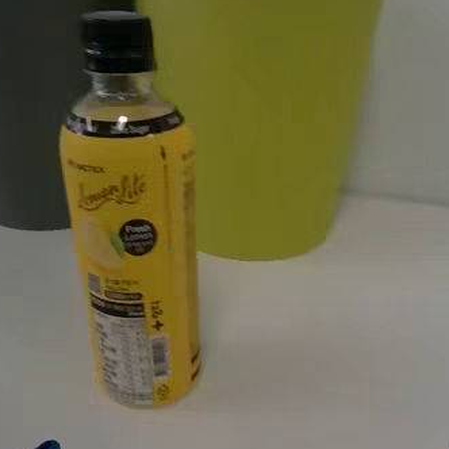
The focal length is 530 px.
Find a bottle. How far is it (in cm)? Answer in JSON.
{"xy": [129, 171], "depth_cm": 23.1}
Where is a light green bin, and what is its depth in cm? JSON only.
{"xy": [271, 77], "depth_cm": 36.6}
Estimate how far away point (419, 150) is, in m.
0.56
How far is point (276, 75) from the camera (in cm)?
36.6
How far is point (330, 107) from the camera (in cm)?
40.1
